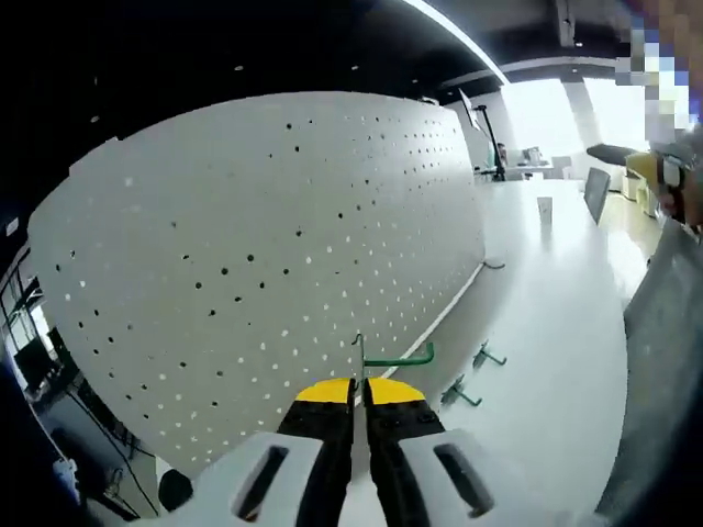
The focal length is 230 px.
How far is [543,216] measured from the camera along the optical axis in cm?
62.7

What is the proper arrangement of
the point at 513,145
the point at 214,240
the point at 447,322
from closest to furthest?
the point at 214,240, the point at 447,322, the point at 513,145

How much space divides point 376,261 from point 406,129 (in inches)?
8.03

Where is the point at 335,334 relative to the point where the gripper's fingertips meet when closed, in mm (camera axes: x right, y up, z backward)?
(-20, -22, -125)

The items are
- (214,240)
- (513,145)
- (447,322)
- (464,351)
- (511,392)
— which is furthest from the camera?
(513,145)

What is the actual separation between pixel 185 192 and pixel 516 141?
19.303ft

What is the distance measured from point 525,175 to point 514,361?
4.227 metres

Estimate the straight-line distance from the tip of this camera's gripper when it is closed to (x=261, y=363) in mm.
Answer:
120

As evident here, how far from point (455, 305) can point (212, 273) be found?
0.404 m

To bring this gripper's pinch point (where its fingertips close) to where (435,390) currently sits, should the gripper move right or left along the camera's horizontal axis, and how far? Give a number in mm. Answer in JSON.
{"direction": "right", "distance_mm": 107}

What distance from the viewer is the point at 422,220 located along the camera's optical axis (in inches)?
13.01

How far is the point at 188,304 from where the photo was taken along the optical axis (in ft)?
0.496

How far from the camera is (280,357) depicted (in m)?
0.209

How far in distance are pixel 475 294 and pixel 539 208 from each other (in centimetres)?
55.0

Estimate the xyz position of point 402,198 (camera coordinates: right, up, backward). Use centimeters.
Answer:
(6.2, 9.4, -29.7)

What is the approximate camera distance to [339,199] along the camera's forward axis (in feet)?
0.768

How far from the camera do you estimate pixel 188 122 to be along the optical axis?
0.126 metres

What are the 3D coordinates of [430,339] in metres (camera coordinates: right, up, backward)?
(0.122, -0.117, -0.357)

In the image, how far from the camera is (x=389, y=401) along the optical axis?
8.0 centimetres

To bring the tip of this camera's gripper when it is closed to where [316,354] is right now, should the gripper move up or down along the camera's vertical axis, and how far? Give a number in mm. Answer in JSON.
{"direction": "down", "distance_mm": 41}

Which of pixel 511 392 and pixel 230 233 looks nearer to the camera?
pixel 230 233

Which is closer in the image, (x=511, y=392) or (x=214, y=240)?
(x=214, y=240)

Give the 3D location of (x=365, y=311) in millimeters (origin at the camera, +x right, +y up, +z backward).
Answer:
(11, -51, -273)

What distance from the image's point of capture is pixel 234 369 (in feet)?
0.588

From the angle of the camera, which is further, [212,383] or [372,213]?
[372,213]

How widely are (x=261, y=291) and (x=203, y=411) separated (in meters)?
0.139

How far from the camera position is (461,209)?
41.8cm
